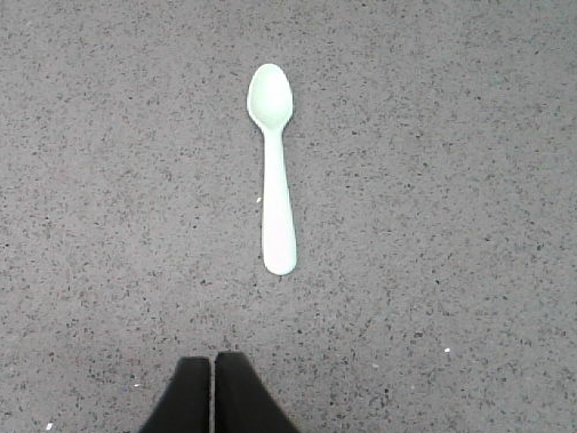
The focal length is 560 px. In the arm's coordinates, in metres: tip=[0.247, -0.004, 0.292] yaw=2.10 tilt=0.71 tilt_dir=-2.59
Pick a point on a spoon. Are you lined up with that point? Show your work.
Spoon: at (269, 96)
Going straight down, the gripper lands at: (208, 422)
Offset right in the picture ≈ 0.042 m
Offset up in the picture ≈ 0.221 m
Picture right, in the arm's axes = (cos(yaw), sin(yaw)) = (cos(2.10), sin(2.10)) = (-0.505, 0.863)
Picture up, in the arm's axes = (-sin(yaw), cos(yaw)) = (-0.863, -0.505)
Move = offset right × picture right + offset up × picture up = 0.042 × (-0.505, 0.863) + 0.221 × (-0.863, -0.505) = (-0.212, -0.075) m
Goal = tip + move = (0.247, -0.004) + (-0.212, -0.075) = (0.035, -0.079) m
Distance to move = √((-0.212)² + (-0.075)²) = 0.225 m
Lined up (within 0.02 m)? 0.225 ≥ 0.02, so no
